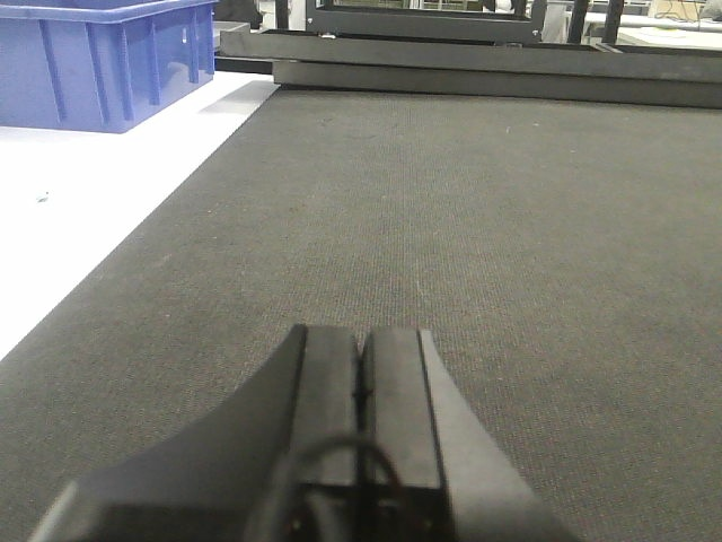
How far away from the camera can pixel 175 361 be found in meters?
0.317

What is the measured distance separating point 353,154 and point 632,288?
0.366 metres

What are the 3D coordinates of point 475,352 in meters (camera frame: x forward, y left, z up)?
(0.330, -0.075, -0.063)

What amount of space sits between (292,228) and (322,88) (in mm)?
603

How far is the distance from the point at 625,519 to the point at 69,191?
0.601m

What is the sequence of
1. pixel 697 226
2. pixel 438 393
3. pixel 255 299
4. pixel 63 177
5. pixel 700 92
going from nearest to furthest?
pixel 438 393
pixel 255 299
pixel 697 226
pixel 63 177
pixel 700 92

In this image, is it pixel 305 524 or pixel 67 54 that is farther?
pixel 67 54

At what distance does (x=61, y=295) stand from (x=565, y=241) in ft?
1.303

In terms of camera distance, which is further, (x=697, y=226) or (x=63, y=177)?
(x=63, y=177)

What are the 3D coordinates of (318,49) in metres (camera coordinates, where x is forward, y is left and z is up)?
(0.966, 0.051, 0.341)

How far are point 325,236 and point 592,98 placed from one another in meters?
0.724

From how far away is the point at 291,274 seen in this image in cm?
40.9

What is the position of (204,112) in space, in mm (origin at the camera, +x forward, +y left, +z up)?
(941, 241, 225)

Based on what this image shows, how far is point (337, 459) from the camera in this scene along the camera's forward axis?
0.253 ft

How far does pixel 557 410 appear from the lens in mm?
289

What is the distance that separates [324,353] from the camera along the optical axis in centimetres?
10.3

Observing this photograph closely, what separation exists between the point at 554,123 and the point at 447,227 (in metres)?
0.440

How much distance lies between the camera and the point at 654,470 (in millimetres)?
256

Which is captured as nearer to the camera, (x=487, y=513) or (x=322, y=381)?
(x=487, y=513)

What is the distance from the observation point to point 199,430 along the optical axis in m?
0.080

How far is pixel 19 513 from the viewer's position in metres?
0.226

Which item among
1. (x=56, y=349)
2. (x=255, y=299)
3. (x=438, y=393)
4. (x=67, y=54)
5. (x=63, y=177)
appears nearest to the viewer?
(x=438, y=393)

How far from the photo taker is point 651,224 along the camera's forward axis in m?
0.513
